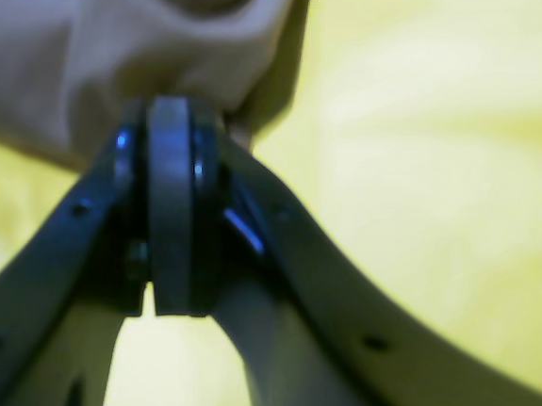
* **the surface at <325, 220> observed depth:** 8.6 in
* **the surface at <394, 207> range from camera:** 8.6 in
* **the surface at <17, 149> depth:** 9.3 in
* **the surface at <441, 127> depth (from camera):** 8.6 in
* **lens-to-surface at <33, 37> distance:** 7.9 in
